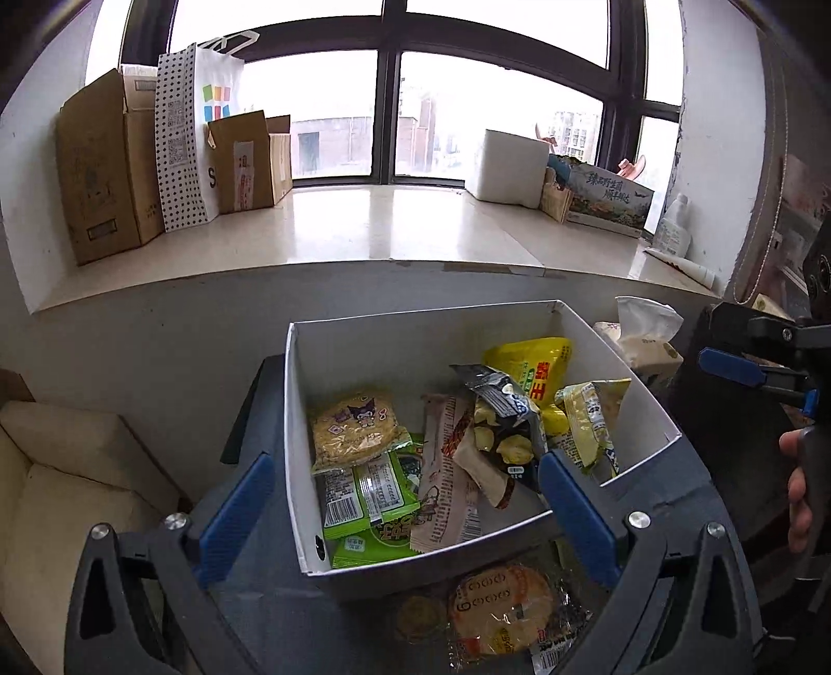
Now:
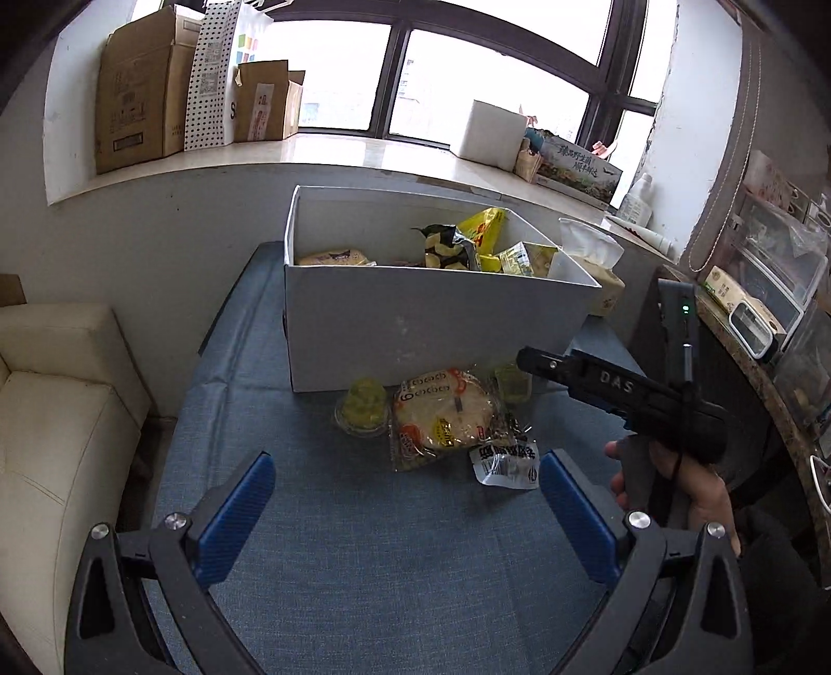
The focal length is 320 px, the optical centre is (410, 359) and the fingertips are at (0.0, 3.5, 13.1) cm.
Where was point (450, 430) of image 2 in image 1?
[511, 638]
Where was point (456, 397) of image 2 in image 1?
[517, 604]
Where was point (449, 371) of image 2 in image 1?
[509, 570]
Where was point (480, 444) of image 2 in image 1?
[540, 642]
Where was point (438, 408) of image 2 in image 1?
[498, 618]
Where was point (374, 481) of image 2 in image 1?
out of view
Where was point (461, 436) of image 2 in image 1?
[521, 638]
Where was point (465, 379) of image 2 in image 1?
[526, 577]
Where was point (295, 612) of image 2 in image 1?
out of view
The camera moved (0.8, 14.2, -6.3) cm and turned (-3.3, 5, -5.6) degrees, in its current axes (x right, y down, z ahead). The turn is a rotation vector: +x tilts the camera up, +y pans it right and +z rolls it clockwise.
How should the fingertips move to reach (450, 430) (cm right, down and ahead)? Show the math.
In image 1: (511, 638)
Lens distortion: too large to triangulate
Depth by eye ~ 23.2 cm
Right of the camera = (x - centre x) * depth / focal length = (450 - 410) * 23.2 / 320 = 2.9 cm
Down from the camera = (y - centre y) * depth / focal length = (430 - 359) * 23.2 / 320 = 5.1 cm
Offset = (right, down, depth) - fingertips = (2.9, 5.1, 23.2) - (0.0, 3.5, 13.1) = (2.9, 1.6, 10.1) cm
Between the fingers? no
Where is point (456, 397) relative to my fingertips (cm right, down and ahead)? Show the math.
In image 1: (517, 604)
Lens distortion: too large to triangulate
Depth by eye ~ 25.2 cm
Right of the camera = (x - centre x) * depth / focal length = (456 - 410) * 25.2 / 320 = 3.6 cm
Down from the camera = (y - centre y) * depth / focal length = (397 - 359) * 25.2 / 320 = 3.0 cm
Offset = (right, down, depth) - fingertips = (3.6, 3.0, 25.2) - (0.0, 3.5, 13.1) = (3.6, -0.5, 12.1) cm
Between the fingers? no
